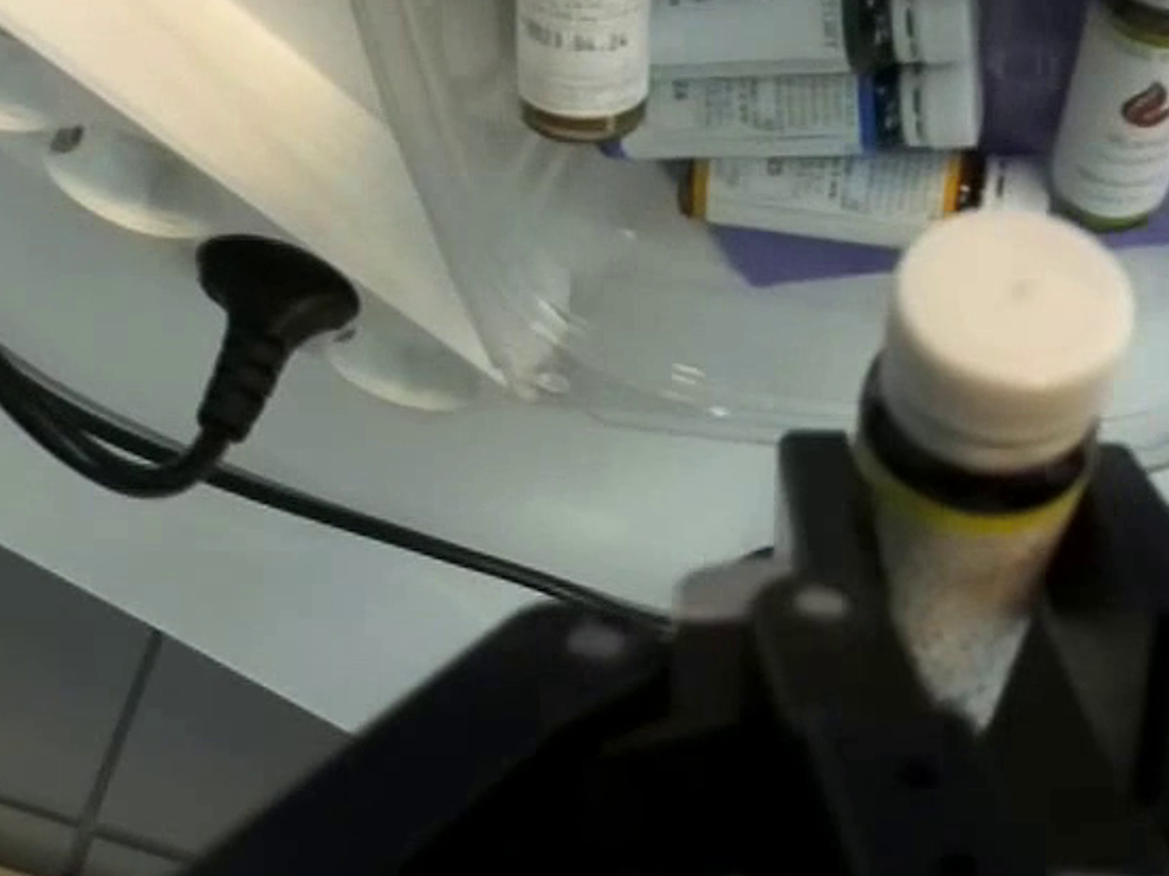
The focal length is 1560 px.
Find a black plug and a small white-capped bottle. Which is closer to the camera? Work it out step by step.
Black plug: at (290, 302), depth ~ 36.6 cm
Small white-capped bottle: at (866, 200), depth ~ 33.2 cm
Comparison: 33.2 < 36.6
Answer: small white-capped bottle
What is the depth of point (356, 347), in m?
0.407
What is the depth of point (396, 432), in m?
0.541
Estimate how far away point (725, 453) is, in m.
0.507
